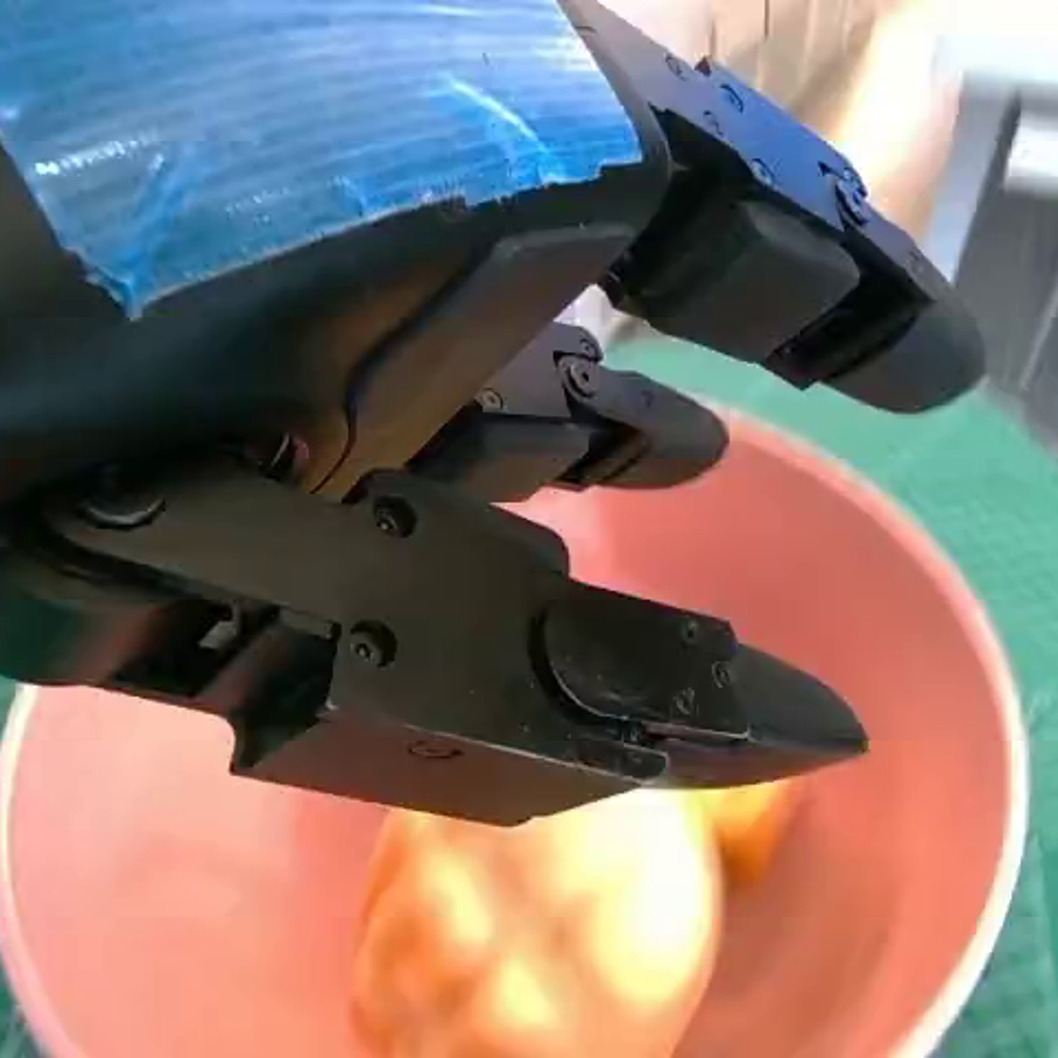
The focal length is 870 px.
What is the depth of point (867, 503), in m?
0.222
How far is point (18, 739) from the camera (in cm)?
15.4
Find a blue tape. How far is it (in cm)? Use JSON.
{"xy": [192, 142], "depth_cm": 5.5}
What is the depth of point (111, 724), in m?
0.177
